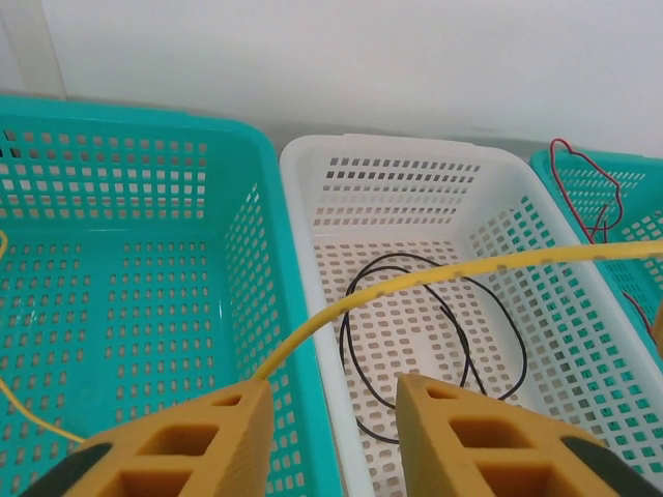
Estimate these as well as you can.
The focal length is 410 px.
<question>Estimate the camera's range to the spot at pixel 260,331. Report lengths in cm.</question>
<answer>28.1 centimeters</answer>
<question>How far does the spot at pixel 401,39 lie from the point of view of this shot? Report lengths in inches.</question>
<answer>15.6 inches</answer>
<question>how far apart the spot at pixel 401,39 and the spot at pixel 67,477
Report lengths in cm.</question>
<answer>42.8 centimeters</answer>
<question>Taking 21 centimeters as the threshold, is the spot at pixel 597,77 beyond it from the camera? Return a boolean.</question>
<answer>true</answer>
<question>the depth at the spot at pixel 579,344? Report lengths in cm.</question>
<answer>34.7 centimeters</answer>
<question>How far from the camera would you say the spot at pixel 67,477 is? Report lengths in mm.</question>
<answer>56 millimeters</answer>
